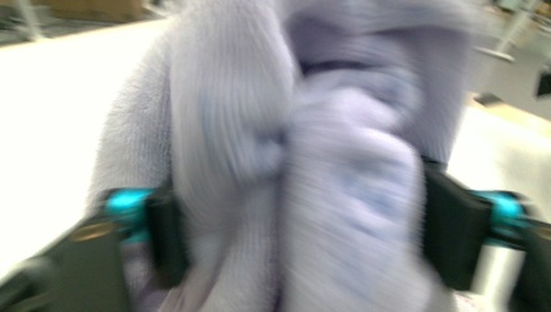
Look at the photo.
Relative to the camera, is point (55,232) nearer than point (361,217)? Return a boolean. false
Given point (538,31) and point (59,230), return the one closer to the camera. point (59,230)
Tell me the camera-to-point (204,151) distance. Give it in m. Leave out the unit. 0.072
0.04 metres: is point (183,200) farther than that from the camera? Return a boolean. true
